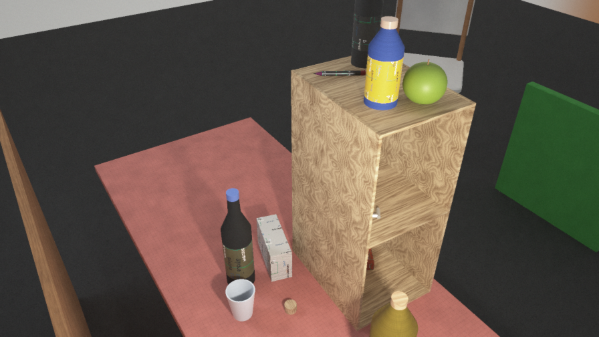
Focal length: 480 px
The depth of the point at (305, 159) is 44.8 inches.
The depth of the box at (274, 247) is 50.0 inches.
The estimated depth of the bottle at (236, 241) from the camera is 46.3 inches.
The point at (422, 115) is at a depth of 35.8 inches.
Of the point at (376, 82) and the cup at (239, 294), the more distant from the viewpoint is the cup at (239, 294).
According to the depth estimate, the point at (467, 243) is 89.3 inches from the camera.
